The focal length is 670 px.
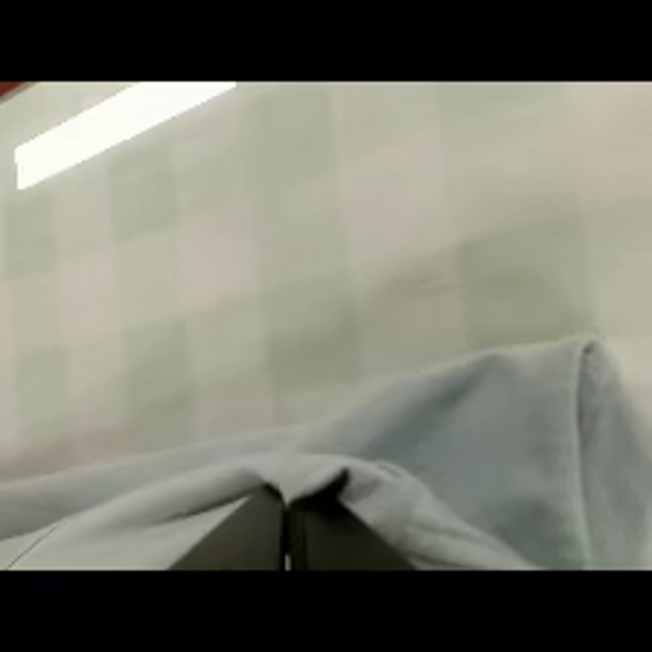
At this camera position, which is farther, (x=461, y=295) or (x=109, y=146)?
(x=109, y=146)

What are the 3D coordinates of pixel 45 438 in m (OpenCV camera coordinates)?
(-0.113, 0.036, 0.318)

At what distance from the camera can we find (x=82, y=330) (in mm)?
305

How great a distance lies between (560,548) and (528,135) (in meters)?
0.122

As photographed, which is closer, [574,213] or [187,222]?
[574,213]

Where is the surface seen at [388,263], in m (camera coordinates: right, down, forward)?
(0.036, -0.033, 0.225)

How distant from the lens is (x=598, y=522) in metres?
0.182

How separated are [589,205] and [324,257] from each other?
0.285ft

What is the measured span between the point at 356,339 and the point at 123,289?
0.115 meters

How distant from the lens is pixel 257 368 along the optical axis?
0.827ft

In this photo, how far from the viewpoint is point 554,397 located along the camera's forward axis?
18.8 cm

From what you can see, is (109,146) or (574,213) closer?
(574,213)

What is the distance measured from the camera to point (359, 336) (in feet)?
0.754

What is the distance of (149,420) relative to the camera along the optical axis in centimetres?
28.1

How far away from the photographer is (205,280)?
10.52 inches

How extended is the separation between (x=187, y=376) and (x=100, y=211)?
91mm

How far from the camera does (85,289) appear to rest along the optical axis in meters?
0.304

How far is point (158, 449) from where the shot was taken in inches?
10.96

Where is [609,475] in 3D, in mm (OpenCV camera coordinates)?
(89, 31, 183)

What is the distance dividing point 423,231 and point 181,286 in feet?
0.341

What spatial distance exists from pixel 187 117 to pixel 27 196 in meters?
0.103
